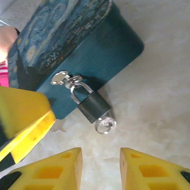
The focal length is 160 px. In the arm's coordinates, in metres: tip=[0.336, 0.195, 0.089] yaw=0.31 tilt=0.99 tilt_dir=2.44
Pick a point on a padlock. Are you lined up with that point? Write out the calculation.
Padlock: pixel (94, 107)
Spot straight below the gripper: (151, 153)
Offset right in the picture ≈ -0.043 m
Offset up in the picture ≈ 0.046 m
Picture right, in the arm's axes = (cos(yaw), sin(yaw)) = (cos(0.31), sin(0.31)) = (0.952, 0.305)
Picture up, in the arm's axes = (-sin(yaw), cos(yaw)) = (-0.305, 0.952)
Move = offset right × picture right + offset up × picture up = -0.043 × (0.952, 0.305) + 0.046 × (-0.305, 0.952) = (-0.055, 0.031) m
Target = tip + move = (0.336, 0.195) + (-0.055, 0.031) = (0.281, 0.226) m
Length of the move = √((-0.055)² + 0.031²) = 0.063 m
Lined up (within 0.02 m)? 0.063 ≥ 0.02, so no
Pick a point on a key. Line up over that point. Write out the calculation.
Key: pixel (104, 120)
Spot straight below the gripper: (151, 153)
Offset right in the picture ≈ -0.051 m
Offset up in the picture ≈ 0.036 m
Picture right, in the arm's axes = (cos(yaw), sin(yaw)) = (cos(0.31), sin(0.31)) = (0.952, 0.305)
Picture up, in the arm's axes = (-sin(yaw), cos(yaw)) = (-0.305, 0.952)
Move = offset right × picture right + offset up × picture up = -0.051 × (0.952, 0.305) + 0.036 × (-0.305, 0.952) = (-0.060, 0.019) m
Target = tip + move = (0.336, 0.195) + (-0.060, 0.019) = (0.276, 0.214) m
Length of the move = √((-0.060)² + 0.019²) = 0.063 m
Already lined up (within 0.02 m)? 0.063 ≥ 0.02, so no
